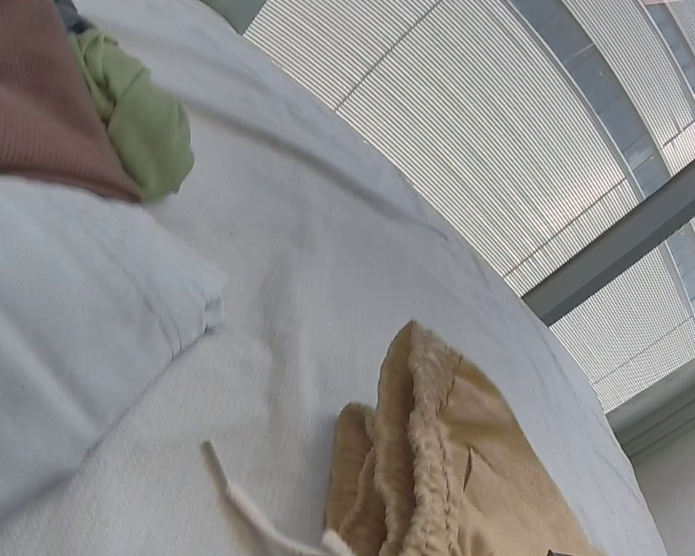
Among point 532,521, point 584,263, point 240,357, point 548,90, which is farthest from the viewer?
point 584,263

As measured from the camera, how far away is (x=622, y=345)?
4.481 feet

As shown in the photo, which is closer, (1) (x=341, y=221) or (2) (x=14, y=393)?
(2) (x=14, y=393)

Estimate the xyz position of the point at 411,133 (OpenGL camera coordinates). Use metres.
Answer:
(0.191, 0.446, -1.157)

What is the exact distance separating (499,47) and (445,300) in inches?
38.24

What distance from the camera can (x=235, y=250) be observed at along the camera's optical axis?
0.764 ft

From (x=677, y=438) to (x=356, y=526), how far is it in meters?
2.15

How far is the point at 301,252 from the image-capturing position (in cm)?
28.6

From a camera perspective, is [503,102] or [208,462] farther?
[503,102]

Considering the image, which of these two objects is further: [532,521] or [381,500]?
[532,521]

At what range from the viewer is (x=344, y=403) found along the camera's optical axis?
198 millimetres

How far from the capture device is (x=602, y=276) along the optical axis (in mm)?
1225

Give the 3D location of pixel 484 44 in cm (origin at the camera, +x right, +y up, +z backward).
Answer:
(38.5, 70.4, -102.9)

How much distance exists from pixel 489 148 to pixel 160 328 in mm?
1234

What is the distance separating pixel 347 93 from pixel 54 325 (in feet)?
3.81

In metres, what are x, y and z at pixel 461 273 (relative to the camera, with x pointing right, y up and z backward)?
(0.202, 0.012, -0.664)

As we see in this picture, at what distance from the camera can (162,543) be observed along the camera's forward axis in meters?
0.09

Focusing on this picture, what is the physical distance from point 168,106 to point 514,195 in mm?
1230

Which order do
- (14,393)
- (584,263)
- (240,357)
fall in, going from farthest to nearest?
(584,263) → (240,357) → (14,393)

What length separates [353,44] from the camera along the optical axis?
41.07 inches

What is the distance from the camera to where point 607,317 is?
132.1 cm

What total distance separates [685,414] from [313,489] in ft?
6.75

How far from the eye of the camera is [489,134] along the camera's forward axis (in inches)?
45.12
